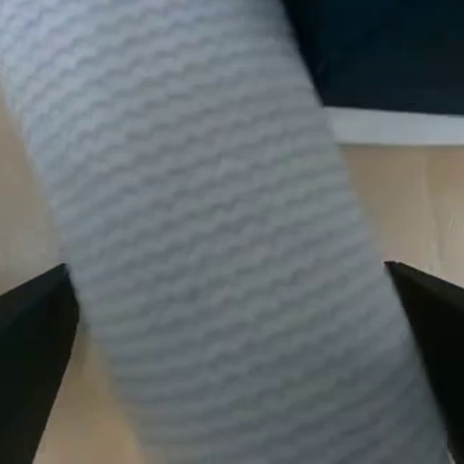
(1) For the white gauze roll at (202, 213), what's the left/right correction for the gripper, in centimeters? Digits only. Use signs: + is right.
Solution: -1.0
